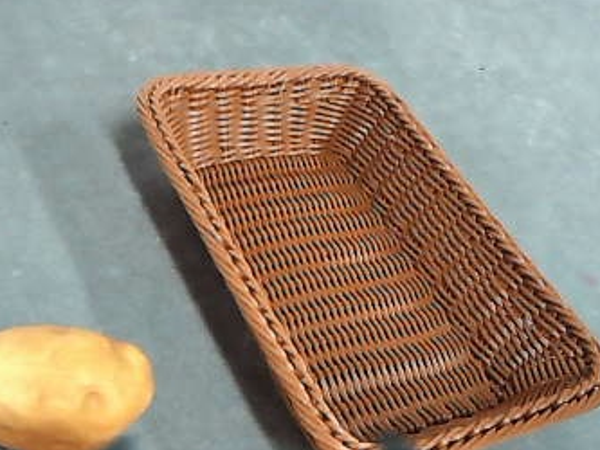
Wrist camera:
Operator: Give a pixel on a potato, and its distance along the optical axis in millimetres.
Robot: (49, 389), 351 mm
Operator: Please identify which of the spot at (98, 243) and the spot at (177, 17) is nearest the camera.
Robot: the spot at (98, 243)
